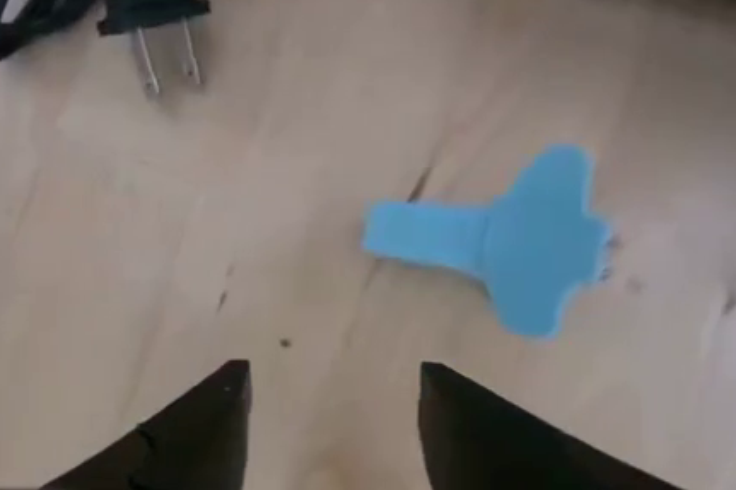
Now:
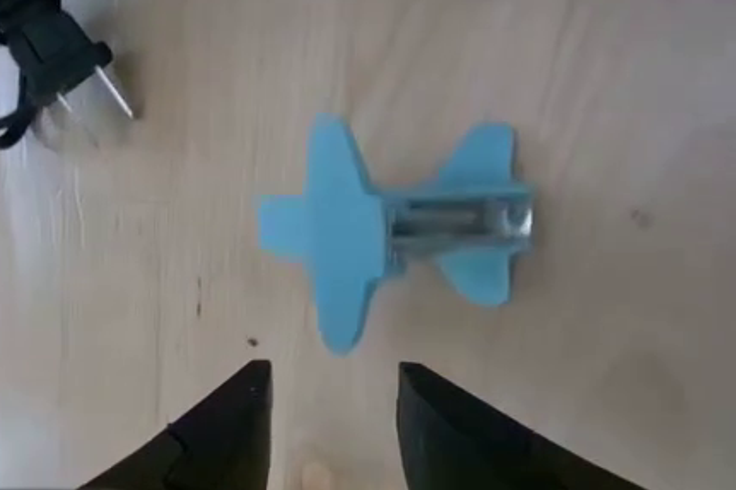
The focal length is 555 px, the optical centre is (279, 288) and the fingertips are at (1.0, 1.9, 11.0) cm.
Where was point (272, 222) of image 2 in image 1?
[397, 229]
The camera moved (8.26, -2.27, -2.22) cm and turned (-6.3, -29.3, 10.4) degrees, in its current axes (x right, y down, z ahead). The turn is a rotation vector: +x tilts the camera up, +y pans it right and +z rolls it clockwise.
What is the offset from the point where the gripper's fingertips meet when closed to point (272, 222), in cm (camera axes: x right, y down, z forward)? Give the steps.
In image 1: (397, 229)
Lens distortion: small
Corrected for the turn = (397, 229) rotated by (6.3, 29.3, -10.4) degrees = (747, 79)
Shift in x = 747 - 272 = 475 px
Pixels from centre = 747 - 279 = 468 px
Depth = (focal length * move right - pixels from centre * move ahead) / shift = (555 * 8.26 - 468 * (-2.22)) / 475 = (4584.3 - (-1038.96)) / 475 = 5623.26 / 475 = 11.8 cm
Right of the camera = (x - centre x) * depth / focal length = (272 - 279) * 11.8 / 555 = -0.1 cm
Down from the camera = (y - centre y) * depth / focal length = (222 - 288) * 11.8 / 555 = -1.4 cm
Offset = (right, down, depth) - fingertips = (-0.1, -1.4, 11.8) - (1.0, 1.9, 11.0) = (-1.1, -3.3, 0.8) cm
Would the fingertips close on that exact spot? no
